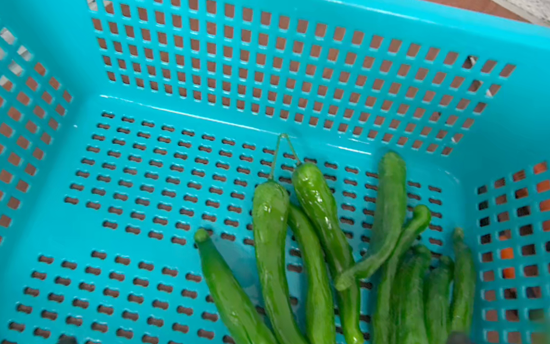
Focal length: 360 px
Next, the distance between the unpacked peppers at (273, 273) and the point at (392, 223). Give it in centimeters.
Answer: about 7.9 centimeters
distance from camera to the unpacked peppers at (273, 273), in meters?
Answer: about 0.220 meters
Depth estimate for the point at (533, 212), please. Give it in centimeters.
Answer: about 21.1 centimeters
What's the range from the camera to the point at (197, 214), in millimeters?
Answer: about 243 millimeters
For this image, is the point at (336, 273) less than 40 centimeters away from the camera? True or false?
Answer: true
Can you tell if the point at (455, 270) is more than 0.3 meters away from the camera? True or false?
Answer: false
